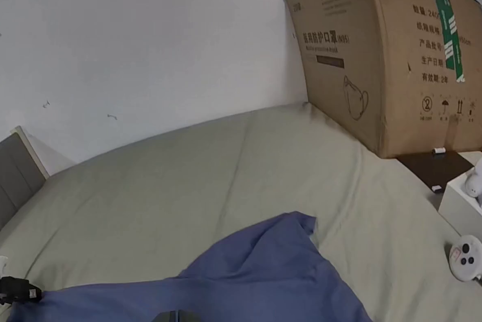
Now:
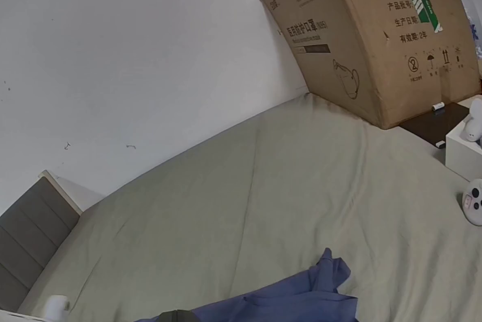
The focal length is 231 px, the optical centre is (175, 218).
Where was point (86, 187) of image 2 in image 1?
[58, 150]
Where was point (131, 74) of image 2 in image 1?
[130, 42]
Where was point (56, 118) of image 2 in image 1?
[41, 73]
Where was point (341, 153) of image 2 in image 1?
[334, 171]
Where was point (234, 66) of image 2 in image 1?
[239, 57]
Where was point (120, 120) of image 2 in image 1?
[107, 87]
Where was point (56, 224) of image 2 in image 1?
[20, 185]
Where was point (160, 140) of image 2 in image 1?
[144, 116]
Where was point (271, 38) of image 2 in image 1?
[284, 39]
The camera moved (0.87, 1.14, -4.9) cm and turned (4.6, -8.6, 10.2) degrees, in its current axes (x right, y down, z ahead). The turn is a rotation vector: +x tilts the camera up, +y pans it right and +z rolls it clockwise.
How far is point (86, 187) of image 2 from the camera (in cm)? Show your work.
Match in image 1: (58, 150)
Lens distortion: too large to triangulate
Estimated depth ≈ 139.0 cm
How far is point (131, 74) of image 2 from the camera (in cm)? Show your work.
Match in image 1: (130, 42)
Lens distortion: too large to triangulate
Estimated depth ≈ 96.2 cm
